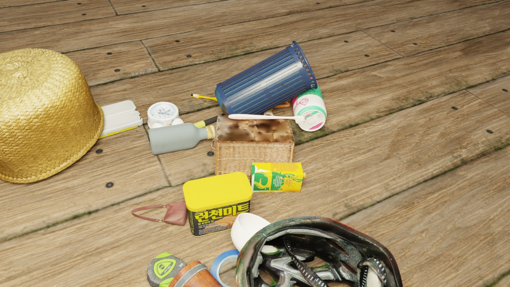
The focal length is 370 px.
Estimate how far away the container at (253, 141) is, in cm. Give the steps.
Edge pixels: (212, 145), (294, 145)
Physical span parallel to the image plane ≈ 19.8 cm
Apparent span = 294 - 212 = 82 px
Distance = focal length · physical span / apparent span = 370 · 19.8 / 82 = 89.3 cm
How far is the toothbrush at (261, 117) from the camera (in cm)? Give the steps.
Edge pixels: (228, 116), (305, 119)
Physical span parallel to the image plane ≈ 18.1 cm
Apparent span = √((305 - 228)² + (119 - 116)²) = 77 px
Distance = focal length · physical span / apparent span = 370 · 18.1 / 77 = 87.0 cm
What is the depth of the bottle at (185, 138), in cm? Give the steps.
Edge pixels: (149, 142), (214, 131)
Physical span parallel to the image plane ≈ 16.6 cm
Apparent span = √((214 - 149)² + (142 - 131)²) = 66 px
Distance = focal length · physical span / apparent span = 370 · 16.6 / 66 = 93.1 cm
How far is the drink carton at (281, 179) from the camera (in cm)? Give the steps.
Edge pixels: (250, 177), (305, 176)
Physical span parallel to the image plane ≈ 12.6 cm
Apparent span = √((305 - 250)² + (177 - 176)²) = 55 px
Distance = focal length · physical span / apparent span = 370 · 12.6 / 55 = 84.8 cm
